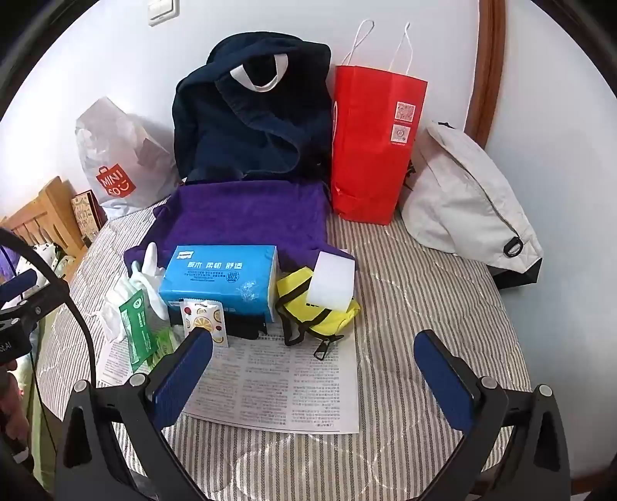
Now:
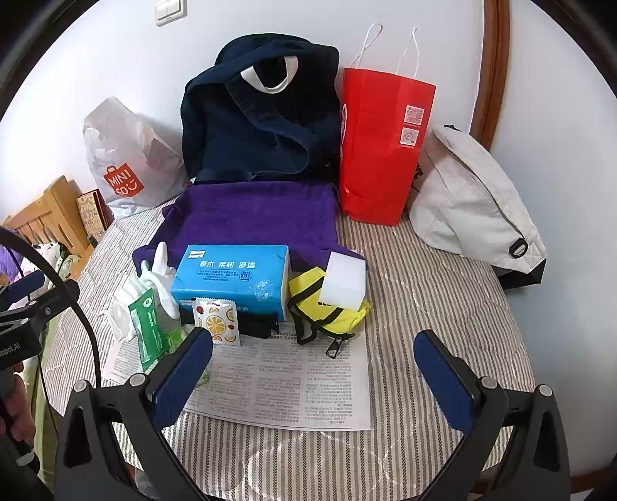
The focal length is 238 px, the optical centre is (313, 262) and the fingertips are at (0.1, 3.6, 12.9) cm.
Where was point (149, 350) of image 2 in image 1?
[138, 351]
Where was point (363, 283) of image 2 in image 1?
[352, 283]
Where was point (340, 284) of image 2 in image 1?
[329, 284]
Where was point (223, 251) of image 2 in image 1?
[211, 251]
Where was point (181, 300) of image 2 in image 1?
[170, 300]
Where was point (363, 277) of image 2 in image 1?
[351, 277]
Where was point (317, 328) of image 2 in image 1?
[304, 329]
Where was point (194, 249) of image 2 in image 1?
[182, 249]
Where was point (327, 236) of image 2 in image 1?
[316, 235]
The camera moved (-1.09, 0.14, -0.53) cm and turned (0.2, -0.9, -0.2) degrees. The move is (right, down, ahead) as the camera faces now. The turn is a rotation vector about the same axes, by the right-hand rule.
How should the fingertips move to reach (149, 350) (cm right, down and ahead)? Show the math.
Match in image 1: (138, 351)
Lens distortion: too large to triangulate
Depth ~ 23.8 cm
Right of the camera ~ -21.3 cm
Down from the camera ~ 11.4 cm
From the fingertips = (right, down, depth) - fingertips = (-21.3, 11.4, 23.8) - (0.1, 3.6, 12.9) = (-21.4, 7.8, 10.9) cm
Is that point where the fingertips would close? no
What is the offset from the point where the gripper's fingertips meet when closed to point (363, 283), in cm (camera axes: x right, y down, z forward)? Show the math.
Match in image 1: (352, 283)
Lens distortion: small
With the camera's turn undone = (352, 283) rotated by (-0.2, 0.9, 0.2) degrees = (356, 284)
Parallax in x = 356 - 363 = -7 px, too small to triangulate
Depth ~ 27.9 cm
Right of the camera = (x - centre x) * depth / focal length = (363 - 313) * 27.9 / 238 = 5.9 cm
Down from the camera = (y - centre y) * depth / focal length = (283 - 262) * 27.9 / 238 = 2.5 cm
From the fingertips = (right, down, depth) - fingertips = (5.9, 2.5, 27.9) - (0.1, 3.6, 12.9) = (5.8, -1.1, 15.0) cm
Is that point where the fingertips would close? no
